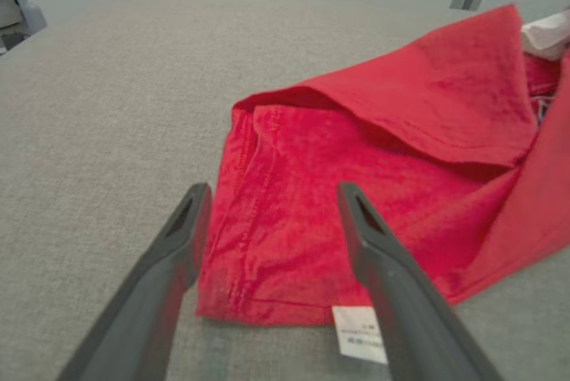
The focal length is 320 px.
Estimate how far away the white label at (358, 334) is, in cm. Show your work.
True size ≈ 2.1 cm
Edges: (353, 306), (364, 359)
Size in the image = √((364 − 353)² + (359 − 306)²) = 54 px
Depth = focal length × true size ÷ size in the image = 320 × 2.1 ÷ 54 = 12.4 cm
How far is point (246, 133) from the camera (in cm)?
18.6
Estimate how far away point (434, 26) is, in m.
0.32
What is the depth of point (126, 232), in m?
0.16
